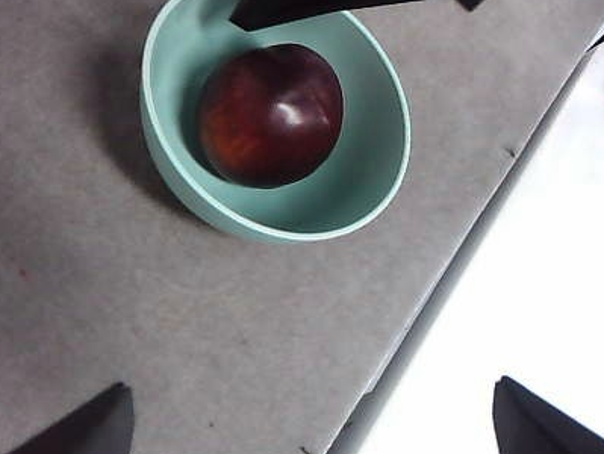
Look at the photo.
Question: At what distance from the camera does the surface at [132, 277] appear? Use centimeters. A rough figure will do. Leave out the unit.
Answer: 29

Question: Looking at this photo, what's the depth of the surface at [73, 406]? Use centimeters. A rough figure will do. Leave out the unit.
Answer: 27

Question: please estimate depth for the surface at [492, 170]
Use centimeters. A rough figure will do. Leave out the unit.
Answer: 40

